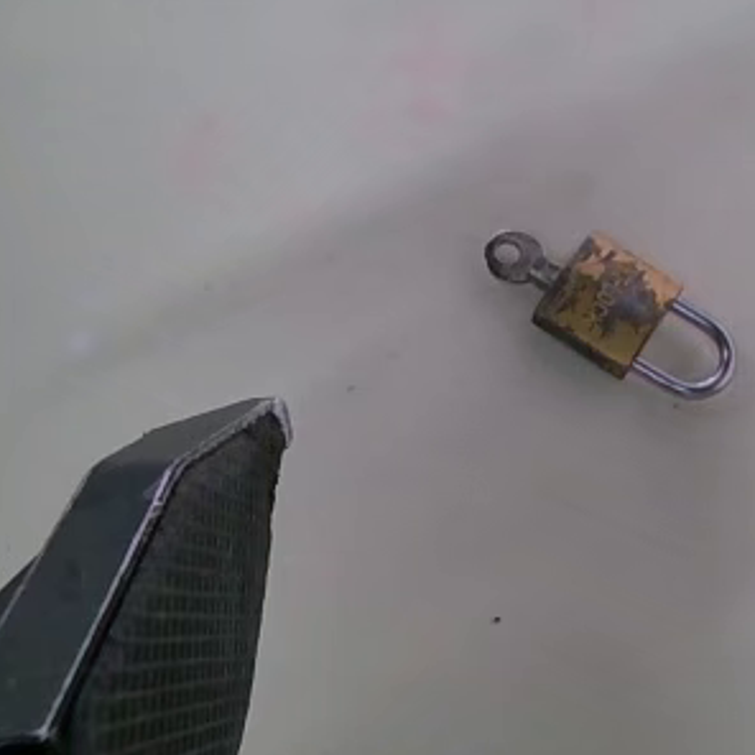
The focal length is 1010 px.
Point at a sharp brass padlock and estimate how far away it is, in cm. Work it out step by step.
Position in the image: (608, 297)
Opposite edges: (500, 234), (727, 381)
Size in the image = sqrt((727 - 500)**2 + (381 - 234)**2) = 270 px
True size ~ 5.6 cm
Depth = focal length * true size / size in the image = 1010 * 5.6 / 270 = 20.9 cm
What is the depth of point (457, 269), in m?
0.210
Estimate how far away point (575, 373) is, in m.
0.200
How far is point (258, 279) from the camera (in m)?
0.206
